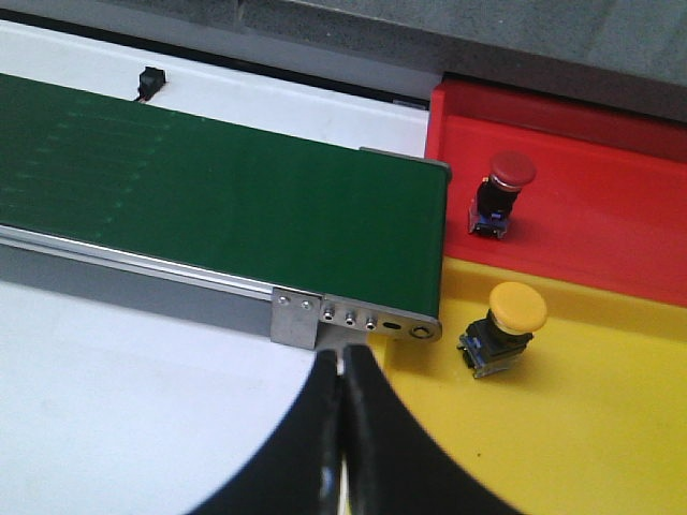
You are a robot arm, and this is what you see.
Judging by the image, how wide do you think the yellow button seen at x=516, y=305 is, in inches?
1.4 in
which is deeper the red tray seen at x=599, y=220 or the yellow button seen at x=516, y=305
the red tray
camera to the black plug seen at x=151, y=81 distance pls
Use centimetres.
55.7 cm
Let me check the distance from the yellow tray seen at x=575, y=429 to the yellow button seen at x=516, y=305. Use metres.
0.108 m
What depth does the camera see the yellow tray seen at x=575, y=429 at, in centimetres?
37.5 cm
